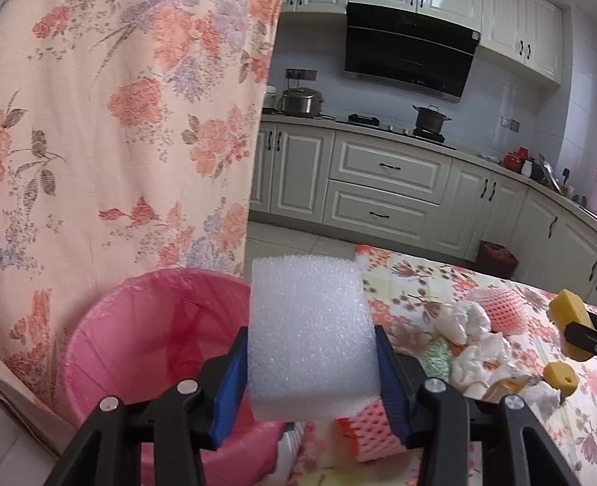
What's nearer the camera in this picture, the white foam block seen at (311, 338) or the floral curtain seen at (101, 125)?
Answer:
The white foam block.
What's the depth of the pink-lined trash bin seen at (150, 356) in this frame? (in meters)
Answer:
Around 0.330 meters.
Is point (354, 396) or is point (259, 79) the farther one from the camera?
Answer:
Point (259, 79).
